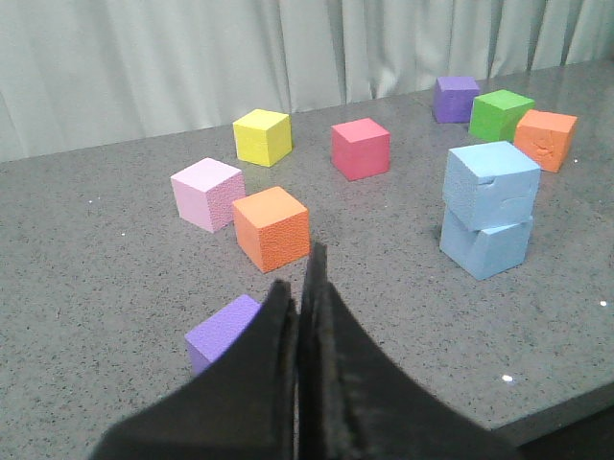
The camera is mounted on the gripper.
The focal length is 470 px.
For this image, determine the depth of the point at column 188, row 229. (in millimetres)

Depth: 572 millimetres.

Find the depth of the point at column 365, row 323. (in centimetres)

43 centimetres from the camera.

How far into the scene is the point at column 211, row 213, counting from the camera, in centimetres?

Estimated at 55 centimetres.

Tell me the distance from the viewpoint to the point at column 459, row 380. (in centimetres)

Its depth is about 38 centimetres.

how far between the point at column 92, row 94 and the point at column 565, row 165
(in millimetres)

Looks like 709 millimetres.

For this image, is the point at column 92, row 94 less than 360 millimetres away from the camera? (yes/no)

No

